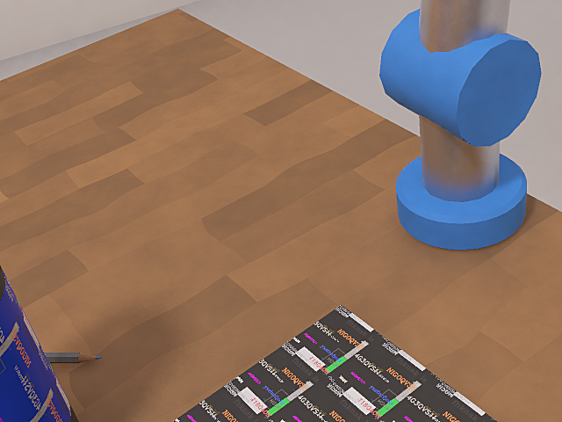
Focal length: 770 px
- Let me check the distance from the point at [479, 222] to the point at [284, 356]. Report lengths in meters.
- about 0.189 m
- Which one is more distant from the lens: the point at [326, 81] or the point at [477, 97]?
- the point at [326, 81]
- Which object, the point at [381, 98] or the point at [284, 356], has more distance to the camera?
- the point at [381, 98]
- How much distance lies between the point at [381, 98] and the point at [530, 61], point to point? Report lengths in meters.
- about 1.597 m
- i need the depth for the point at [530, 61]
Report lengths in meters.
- about 0.552 m
